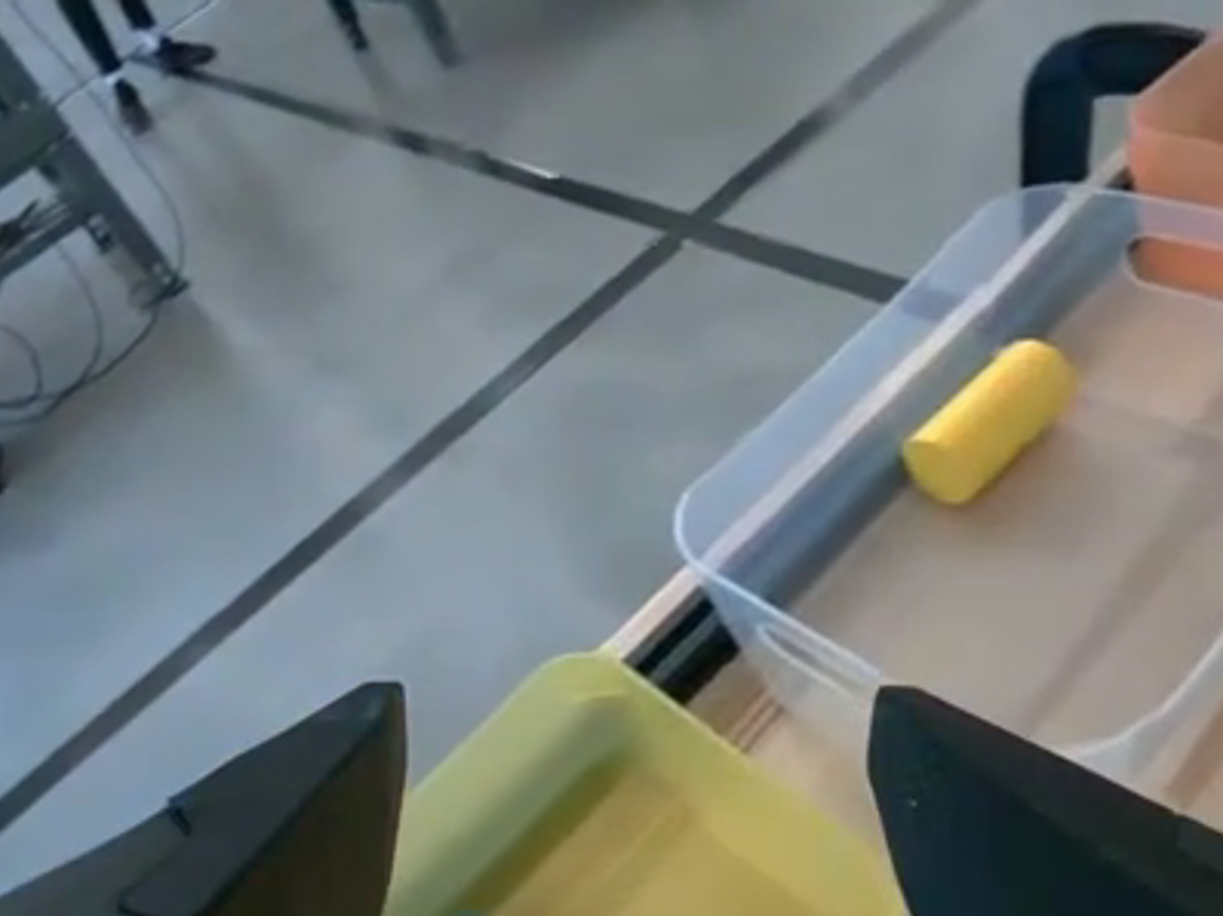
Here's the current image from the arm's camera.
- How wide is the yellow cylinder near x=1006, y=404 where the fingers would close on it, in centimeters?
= 3.0
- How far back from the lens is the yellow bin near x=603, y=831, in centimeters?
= 33.3
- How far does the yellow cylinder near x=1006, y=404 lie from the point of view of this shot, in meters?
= 0.355
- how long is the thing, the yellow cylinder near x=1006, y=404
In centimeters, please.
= 6.9
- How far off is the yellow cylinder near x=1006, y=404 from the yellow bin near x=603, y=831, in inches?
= 8.2
